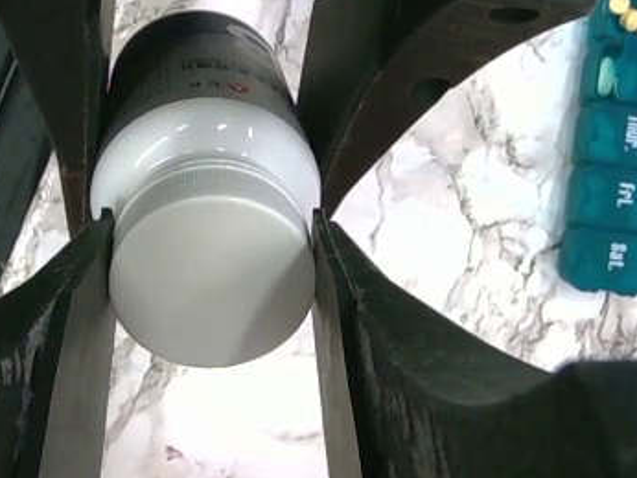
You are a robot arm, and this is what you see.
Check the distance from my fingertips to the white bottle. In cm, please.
2.1

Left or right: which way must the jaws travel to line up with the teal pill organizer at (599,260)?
right

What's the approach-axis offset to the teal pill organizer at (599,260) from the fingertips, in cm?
8.8

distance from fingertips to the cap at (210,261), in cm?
1.8

